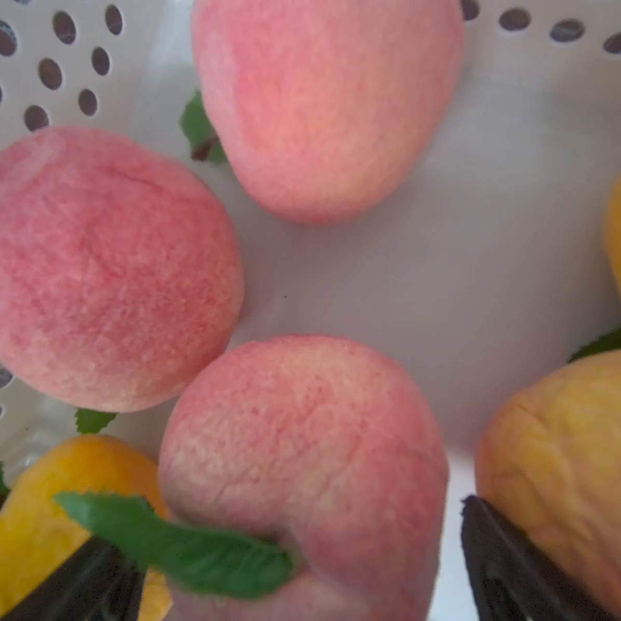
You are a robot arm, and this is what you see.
Prompt: Along the approach axis, how far is the pink peach at pixel x=327, y=78 ahead of the jaws?
Response: 2.3cm

Prompt: Along the approach axis, how far is the basket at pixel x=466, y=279 ahead of the jaws?
Response: 5.0cm

Prompt: In the wrist cam, what up/down offset separates the end effector's pointing axis from the basket?
Response: up: 4.4cm

Prompt: distance left right from fingers to the basket?
Response: right: 5.5cm

Prompt: how far is the pink peach at pixel x=327, y=78 off the gripper line vertically in the hand cam
Response: up: 9.6cm

Prompt: How far sideways must you move the gripper to be aligned with the pink peach at pixel x=327, y=78?
Response: right: 0.4cm

